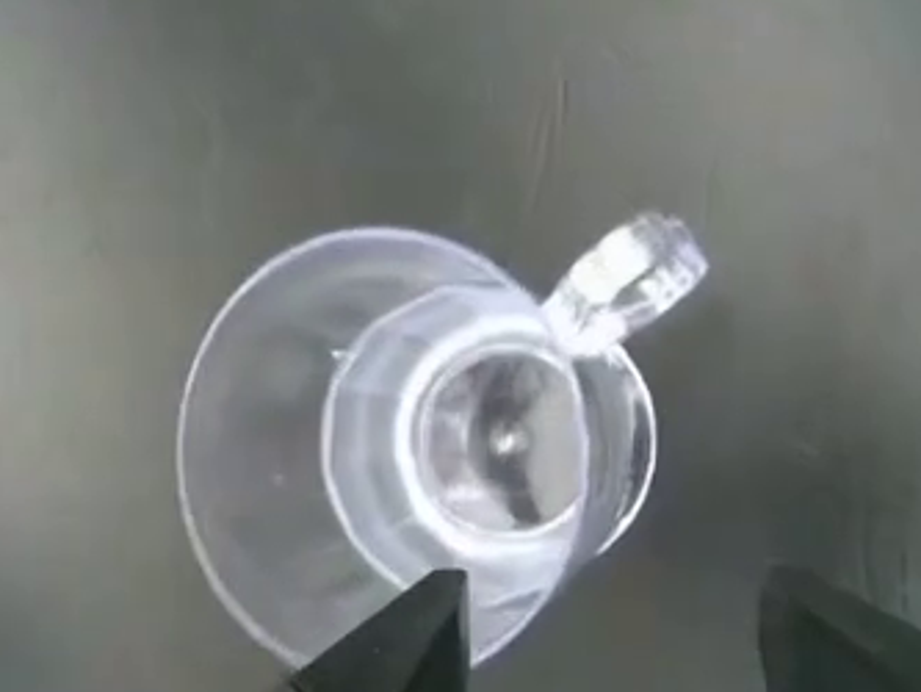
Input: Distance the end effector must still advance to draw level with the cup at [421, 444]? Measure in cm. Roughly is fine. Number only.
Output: 10
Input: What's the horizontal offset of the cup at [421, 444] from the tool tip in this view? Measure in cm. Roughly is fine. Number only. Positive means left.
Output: +4
